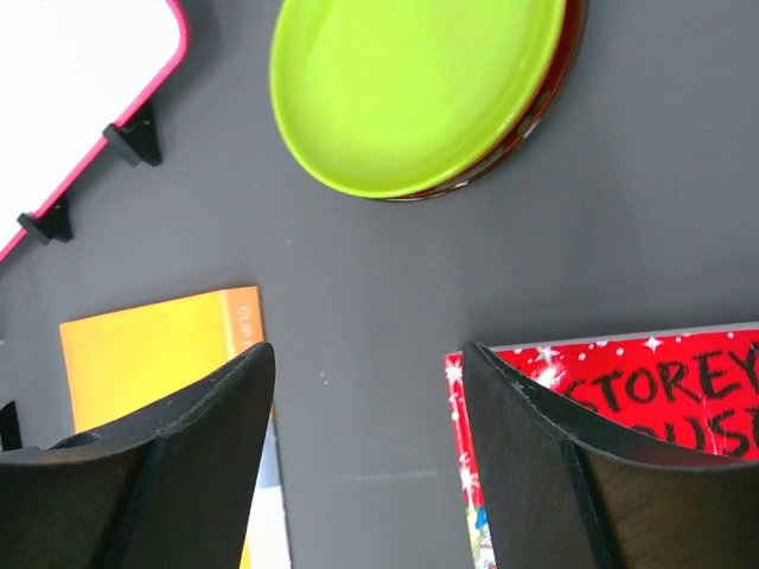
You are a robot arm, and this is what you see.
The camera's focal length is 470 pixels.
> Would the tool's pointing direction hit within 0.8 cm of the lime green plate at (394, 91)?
No.
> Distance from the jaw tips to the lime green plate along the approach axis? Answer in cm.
14.2 cm.
